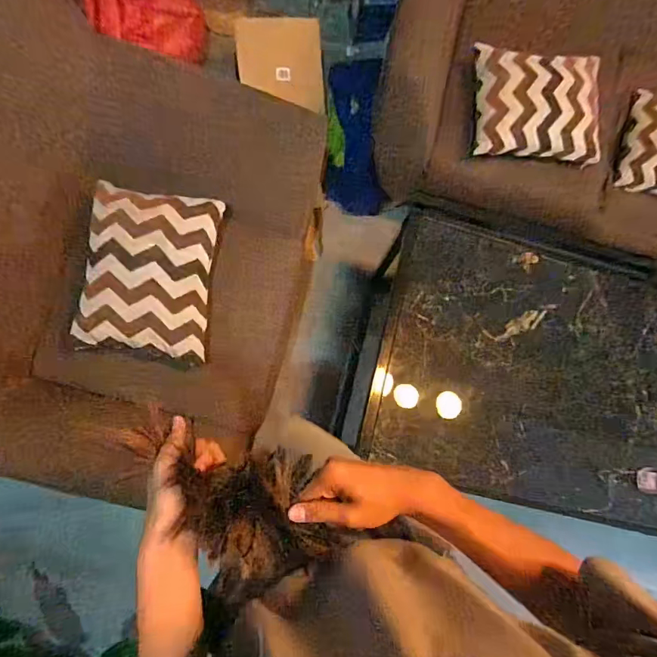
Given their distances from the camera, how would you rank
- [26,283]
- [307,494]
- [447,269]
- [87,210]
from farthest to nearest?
1. [447,269]
2. [87,210]
3. [26,283]
4. [307,494]

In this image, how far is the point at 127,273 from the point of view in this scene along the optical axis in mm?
952

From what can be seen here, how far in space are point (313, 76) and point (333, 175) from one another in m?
0.268

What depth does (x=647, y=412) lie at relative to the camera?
1.076 metres

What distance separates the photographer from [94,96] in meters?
0.987

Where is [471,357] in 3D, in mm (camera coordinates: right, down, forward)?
(348, 79, 1106)

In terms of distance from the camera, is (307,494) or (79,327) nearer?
(307,494)

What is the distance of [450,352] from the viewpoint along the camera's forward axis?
1.118 metres

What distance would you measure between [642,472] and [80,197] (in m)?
1.408

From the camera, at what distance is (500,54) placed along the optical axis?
121.5 cm

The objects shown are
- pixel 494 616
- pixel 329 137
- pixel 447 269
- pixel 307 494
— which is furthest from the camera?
pixel 329 137

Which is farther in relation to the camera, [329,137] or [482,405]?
[329,137]

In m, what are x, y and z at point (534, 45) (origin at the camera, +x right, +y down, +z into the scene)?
(0.484, -0.645, 1.170)

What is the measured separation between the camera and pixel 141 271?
0.959 metres

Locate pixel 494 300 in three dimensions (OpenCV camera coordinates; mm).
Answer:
(410, -60, 1141)

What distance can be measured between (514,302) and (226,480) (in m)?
0.923

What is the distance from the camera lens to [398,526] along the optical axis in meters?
0.516

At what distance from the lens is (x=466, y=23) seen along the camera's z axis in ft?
4.092

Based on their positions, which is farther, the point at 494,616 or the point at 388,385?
the point at 388,385

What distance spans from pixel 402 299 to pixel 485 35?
68.1 centimetres

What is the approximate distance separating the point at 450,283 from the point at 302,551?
32.85 inches

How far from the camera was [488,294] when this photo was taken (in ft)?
3.752

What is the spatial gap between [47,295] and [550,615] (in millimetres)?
1003
